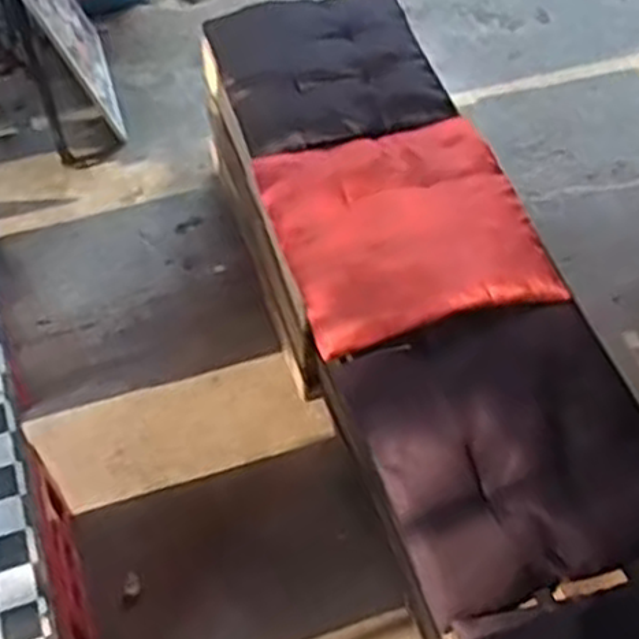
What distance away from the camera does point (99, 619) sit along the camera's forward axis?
149.8 centimetres

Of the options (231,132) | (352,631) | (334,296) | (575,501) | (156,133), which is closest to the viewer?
(575,501)

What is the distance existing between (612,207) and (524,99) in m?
0.353

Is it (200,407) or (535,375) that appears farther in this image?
(200,407)

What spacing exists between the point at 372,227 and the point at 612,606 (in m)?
0.615

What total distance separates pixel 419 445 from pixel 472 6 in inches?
56.11

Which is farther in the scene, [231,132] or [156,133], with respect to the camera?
[156,133]

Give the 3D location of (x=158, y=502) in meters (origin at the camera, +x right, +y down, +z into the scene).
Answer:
(-0.267, 0.303, 1.613)

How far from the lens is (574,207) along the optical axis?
6.365ft

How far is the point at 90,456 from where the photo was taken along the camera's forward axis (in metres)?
1.628

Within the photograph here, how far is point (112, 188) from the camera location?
1.957 m

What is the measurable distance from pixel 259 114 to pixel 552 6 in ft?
3.513

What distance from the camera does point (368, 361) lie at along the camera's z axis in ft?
4.141

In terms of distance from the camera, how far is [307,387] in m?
1.661

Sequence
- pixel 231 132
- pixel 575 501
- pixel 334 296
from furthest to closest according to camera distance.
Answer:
pixel 231 132
pixel 334 296
pixel 575 501

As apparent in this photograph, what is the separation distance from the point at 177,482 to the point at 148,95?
0.886 m

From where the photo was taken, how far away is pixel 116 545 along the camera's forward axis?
1558mm

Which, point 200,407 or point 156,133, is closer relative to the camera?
point 200,407

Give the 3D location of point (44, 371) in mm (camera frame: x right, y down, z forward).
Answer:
(-485, 90, 1715)

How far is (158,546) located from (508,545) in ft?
2.133

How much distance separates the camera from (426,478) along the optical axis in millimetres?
1180

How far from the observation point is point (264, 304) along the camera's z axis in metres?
1.758

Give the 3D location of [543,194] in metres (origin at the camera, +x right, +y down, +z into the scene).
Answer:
(0.470, -0.261, 1.959)
